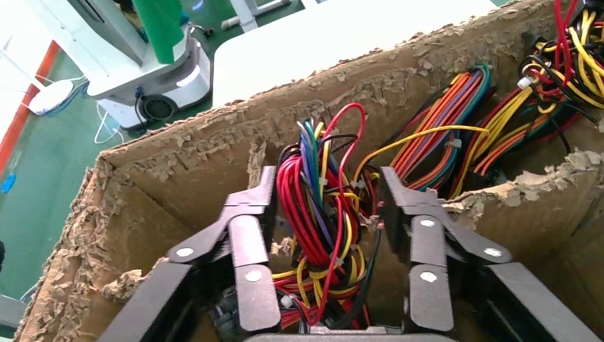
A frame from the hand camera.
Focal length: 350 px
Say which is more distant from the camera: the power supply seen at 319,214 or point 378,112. point 378,112
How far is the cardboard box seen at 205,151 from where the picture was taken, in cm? 24.2 cm
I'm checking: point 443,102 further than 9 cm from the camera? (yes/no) yes
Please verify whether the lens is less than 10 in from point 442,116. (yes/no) yes
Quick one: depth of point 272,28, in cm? 84.8 cm
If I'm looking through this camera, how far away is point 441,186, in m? 0.222 m
